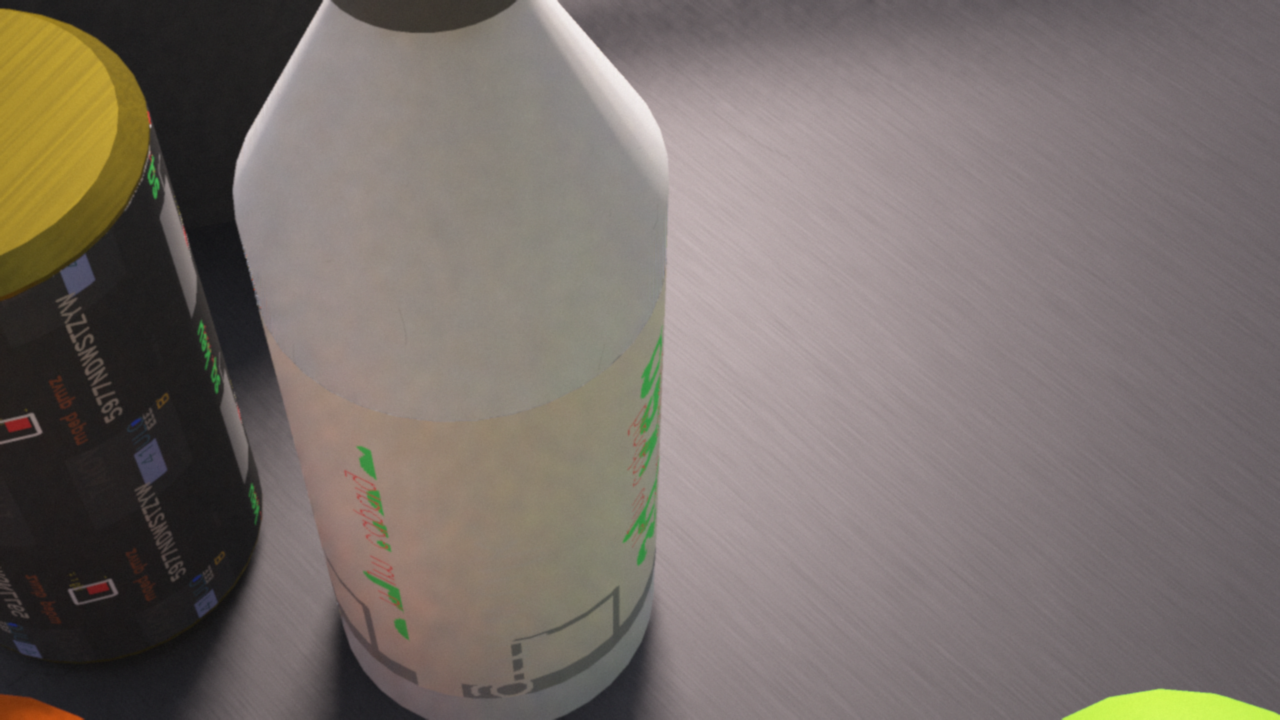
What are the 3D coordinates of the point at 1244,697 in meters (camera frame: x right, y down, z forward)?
(0.122, 0.068, 0.358)

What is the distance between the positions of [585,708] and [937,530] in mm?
85

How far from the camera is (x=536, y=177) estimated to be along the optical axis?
0.794 ft

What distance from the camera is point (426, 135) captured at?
0.770 feet

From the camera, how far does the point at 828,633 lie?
1.200 ft

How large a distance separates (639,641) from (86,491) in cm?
11.5

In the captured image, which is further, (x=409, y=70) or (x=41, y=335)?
(x=41, y=335)

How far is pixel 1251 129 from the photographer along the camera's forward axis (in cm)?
45.0

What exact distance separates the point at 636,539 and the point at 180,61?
0.491 feet

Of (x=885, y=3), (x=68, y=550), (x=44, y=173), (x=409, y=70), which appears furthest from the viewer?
(x=885, y=3)

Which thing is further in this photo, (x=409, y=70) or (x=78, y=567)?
(x=78, y=567)

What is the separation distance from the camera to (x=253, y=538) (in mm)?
369

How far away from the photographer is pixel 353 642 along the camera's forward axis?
35.4 cm

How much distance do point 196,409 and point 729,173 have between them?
0.165m

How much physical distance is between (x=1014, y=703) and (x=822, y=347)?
0.094m

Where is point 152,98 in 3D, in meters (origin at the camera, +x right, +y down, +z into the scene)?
(-0.107, -0.057, 0.389)

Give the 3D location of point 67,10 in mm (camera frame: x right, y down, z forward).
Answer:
(-118, -72, 366)

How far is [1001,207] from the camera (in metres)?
0.434

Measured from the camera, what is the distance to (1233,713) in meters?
0.289

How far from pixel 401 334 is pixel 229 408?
10.7 centimetres

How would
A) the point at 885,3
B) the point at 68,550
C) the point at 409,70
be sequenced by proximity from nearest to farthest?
the point at 409,70, the point at 68,550, the point at 885,3

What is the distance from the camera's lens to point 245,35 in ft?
1.258

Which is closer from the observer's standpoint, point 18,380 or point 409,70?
point 409,70
